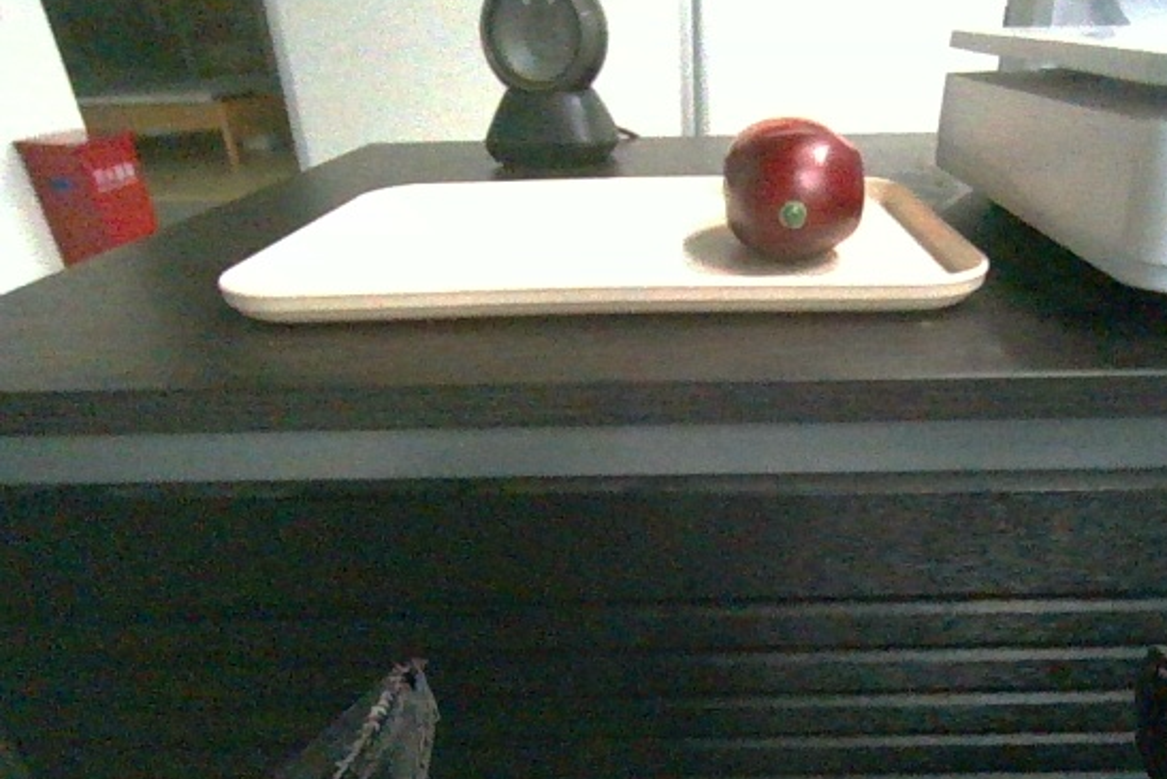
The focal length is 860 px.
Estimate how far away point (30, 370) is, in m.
0.291
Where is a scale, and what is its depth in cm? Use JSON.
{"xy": [1163, 169], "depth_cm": 27.6}
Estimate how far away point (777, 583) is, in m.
0.315
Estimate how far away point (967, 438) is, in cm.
28.2
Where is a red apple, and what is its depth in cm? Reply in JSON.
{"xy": [792, 188], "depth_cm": 34.9}
